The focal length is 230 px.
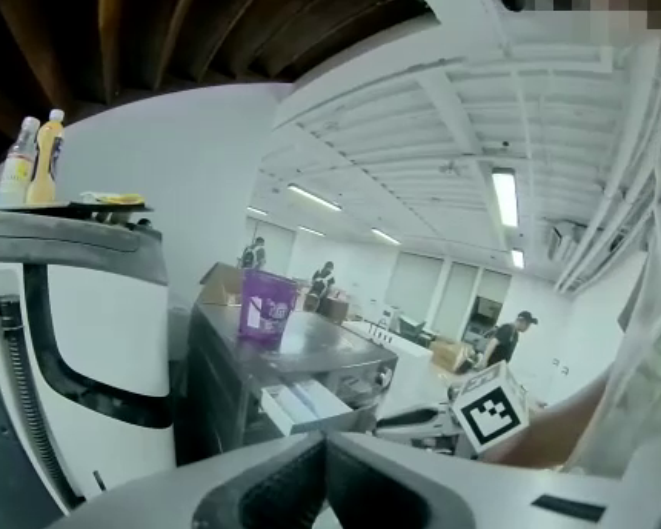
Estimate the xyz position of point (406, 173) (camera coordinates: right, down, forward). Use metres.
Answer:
(0.998, -1.238, 3.038)

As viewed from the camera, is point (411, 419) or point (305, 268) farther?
point (305, 268)

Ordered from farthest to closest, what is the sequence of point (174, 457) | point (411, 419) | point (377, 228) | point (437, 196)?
1. point (377, 228)
2. point (437, 196)
3. point (174, 457)
4. point (411, 419)

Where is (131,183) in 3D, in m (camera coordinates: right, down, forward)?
(-1.229, -0.575, 1.202)

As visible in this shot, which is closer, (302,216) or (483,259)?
(483,259)

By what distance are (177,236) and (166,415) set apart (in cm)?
134.8

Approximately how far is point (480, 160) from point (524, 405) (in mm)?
2443

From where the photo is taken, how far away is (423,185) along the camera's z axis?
3.17 m

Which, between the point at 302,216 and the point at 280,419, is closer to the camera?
the point at 280,419

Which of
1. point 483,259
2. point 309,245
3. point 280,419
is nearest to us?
point 280,419

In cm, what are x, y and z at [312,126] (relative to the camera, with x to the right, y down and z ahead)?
(-19.8, -166.3, 270.1)

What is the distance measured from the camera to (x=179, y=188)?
143.1 centimetres

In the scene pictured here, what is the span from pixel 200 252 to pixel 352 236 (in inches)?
164.03

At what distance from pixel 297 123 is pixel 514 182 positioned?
2.37 metres

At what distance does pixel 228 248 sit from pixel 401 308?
4.24 m

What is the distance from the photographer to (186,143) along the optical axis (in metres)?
1.42

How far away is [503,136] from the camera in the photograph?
1.74 metres

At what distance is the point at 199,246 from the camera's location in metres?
1.58

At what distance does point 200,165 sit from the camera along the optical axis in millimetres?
1514

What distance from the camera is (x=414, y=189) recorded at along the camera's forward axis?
3.39 metres

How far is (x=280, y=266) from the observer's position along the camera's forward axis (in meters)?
6.42

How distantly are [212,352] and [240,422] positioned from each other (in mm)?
244

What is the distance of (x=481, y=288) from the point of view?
446.7 centimetres
